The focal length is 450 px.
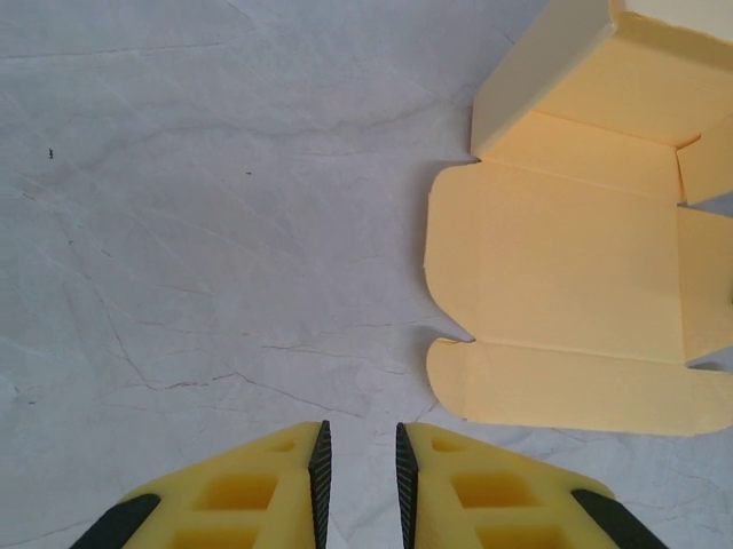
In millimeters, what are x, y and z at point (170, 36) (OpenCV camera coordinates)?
(-94, -119, 221)

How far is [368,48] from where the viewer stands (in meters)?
0.252

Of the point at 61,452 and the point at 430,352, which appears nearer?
the point at 61,452

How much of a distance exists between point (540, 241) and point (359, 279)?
111 mm

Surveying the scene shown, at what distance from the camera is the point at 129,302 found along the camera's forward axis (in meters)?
0.191

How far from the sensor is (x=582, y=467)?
23.3 centimetres

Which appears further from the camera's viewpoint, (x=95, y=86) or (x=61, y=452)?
(x=95, y=86)

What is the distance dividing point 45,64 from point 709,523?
1.348 feet

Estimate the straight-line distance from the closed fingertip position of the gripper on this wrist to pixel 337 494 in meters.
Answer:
0.122

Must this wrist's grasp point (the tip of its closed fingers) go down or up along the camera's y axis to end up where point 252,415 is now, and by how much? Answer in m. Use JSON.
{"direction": "down", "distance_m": 0.026}

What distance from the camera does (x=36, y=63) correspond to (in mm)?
201

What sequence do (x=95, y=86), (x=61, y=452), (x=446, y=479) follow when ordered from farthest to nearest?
1. (x=95, y=86)
2. (x=61, y=452)
3. (x=446, y=479)

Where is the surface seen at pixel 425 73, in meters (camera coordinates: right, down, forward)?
(0.038, -0.117, 0.259)

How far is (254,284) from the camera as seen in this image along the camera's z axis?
0.678 feet

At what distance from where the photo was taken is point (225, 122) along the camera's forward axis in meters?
0.219

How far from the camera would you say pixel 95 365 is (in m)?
0.182

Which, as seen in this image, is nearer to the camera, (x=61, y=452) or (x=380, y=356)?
(x=61, y=452)

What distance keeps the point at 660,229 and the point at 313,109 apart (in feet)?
0.749

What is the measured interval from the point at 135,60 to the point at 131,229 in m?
0.085

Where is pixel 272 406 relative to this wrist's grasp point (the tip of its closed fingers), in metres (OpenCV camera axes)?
(-0.040, 0.022, 0.105)

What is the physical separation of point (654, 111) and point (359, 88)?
174 mm

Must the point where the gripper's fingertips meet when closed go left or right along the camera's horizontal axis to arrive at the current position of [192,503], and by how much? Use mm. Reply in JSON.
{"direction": "left", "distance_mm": 24}

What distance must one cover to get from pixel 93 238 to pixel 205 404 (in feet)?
0.283

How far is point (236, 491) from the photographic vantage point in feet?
0.230

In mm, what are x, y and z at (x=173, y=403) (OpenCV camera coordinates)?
(-78, 53, 187)

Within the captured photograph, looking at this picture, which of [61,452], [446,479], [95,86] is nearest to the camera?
[446,479]

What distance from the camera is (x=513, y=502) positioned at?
0.223ft
